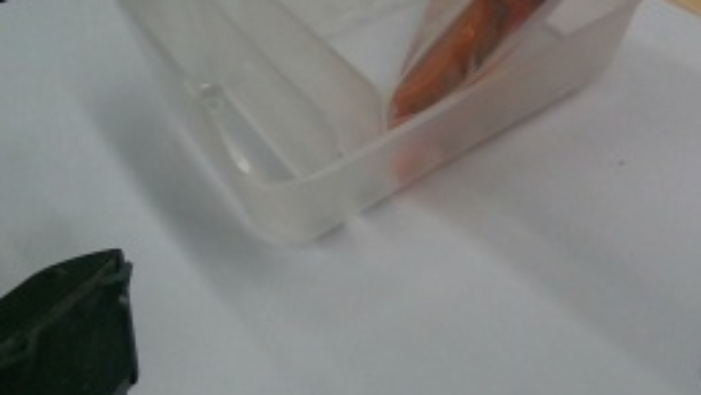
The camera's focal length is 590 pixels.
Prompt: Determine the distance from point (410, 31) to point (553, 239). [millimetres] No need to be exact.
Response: approximately 166 mm

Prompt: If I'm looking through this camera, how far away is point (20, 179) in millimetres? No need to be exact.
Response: approximately 298 mm

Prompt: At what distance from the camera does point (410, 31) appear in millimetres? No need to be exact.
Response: approximately 356 mm

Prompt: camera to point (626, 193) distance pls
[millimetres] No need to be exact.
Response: approximately 266 mm

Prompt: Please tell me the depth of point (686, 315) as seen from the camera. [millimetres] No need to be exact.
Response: approximately 224 mm

